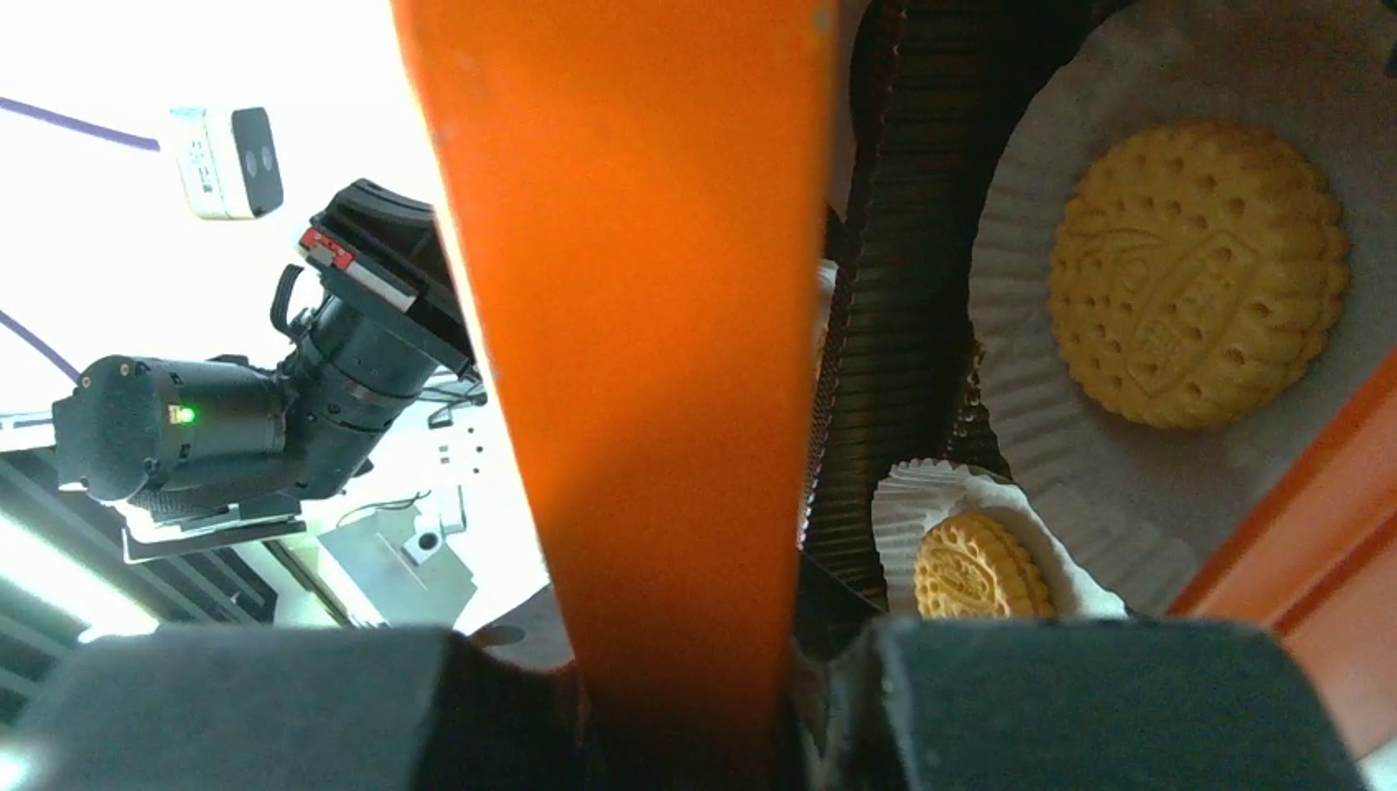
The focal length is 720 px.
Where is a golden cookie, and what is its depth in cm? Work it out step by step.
Position in the image: (1200, 272)
Opposite edges: (1199, 122), (1199, 427)
Size in the image = 427 - 122 = 305 px
Physical size ≈ 5.3 cm
Distance from the camera = focal length · physical size / size in the image = 720 · 5.3 / 305 = 12.5 cm
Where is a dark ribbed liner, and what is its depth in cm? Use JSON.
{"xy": [957, 58], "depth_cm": 18.9}
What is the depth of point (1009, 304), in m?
0.17
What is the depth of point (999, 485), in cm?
19.6
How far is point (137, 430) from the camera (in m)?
0.26
